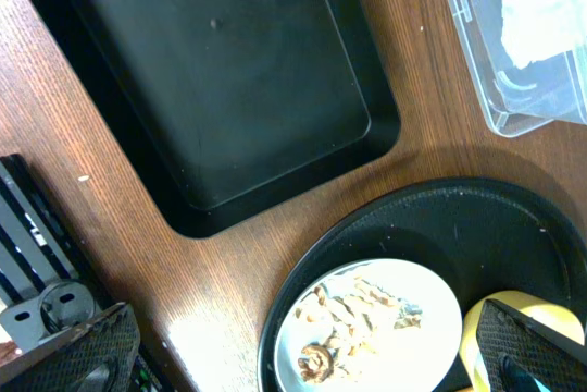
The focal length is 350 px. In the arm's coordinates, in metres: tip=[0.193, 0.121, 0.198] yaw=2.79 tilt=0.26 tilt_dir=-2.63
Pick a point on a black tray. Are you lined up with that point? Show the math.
Black tray: at (236, 85)
Spot straight below the gripper: (266, 173)
Gap right in the picture ~ -0.022 m
Gap up in the picture ~ 0.071 m
Picture right, in the arm's axes = (cos(yaw), sin(yaw)) = (cos(2.79), sin(2.79)) = (-0.939, 0.344)
Picture up, in the arm's axes = (-sin(yaw), cos(yaw)) = (-0.344, -0.939)
Move = gap right * picture right + gap up * picture up = -0.022 * (-0.939, 0.344) + 0.071 * (-0.344, -0.939) = (-0.004, -0.074) m
Goal = tip + move = (0.193, 0.121) + (-0.004, -0.074) = (0.189, 0.047) m
Length of the move = sqrt((-0.004)**2 + (-0.074)**2) = 0.074 m
Lined up (within 0.02 m)? 0.074 >= 0.02, so no
